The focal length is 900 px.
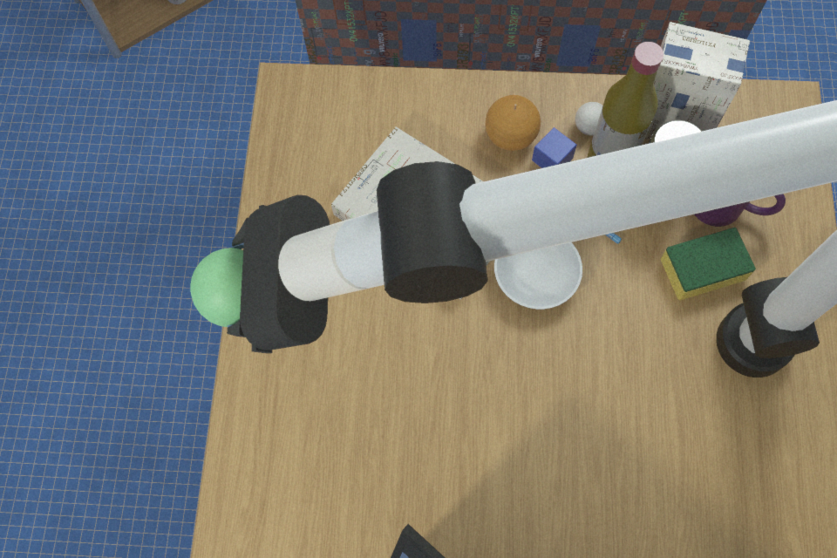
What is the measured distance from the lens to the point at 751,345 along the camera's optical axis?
3.359 ft

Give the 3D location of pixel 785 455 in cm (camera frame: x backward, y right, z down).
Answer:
(-102.7, 41.8, 20.1)

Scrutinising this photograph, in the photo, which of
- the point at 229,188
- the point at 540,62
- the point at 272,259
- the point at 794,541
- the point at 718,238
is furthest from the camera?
the point at 229,188

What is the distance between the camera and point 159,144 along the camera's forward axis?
205.1 centimetres

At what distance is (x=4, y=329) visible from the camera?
6.228ft

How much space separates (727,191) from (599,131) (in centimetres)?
53.9

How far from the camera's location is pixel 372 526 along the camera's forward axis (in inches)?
39.69

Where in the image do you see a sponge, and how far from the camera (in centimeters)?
(707, 263), 107.4 centimeters

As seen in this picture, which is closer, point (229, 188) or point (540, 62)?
point (540, 62)

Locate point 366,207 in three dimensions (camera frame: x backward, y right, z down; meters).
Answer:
(-1.116, -0.064, -0.088)

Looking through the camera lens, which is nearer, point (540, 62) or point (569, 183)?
point (569, 183)

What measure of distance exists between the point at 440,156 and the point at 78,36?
1393mm

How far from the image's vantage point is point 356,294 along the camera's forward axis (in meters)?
1.108

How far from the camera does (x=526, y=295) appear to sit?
3.601ft

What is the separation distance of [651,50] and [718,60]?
12.4 centimetres

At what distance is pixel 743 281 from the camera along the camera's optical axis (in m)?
1.101

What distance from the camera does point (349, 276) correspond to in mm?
618

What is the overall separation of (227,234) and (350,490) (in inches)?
41.64

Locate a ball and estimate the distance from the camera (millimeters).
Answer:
[588,117], 1146 millimeters
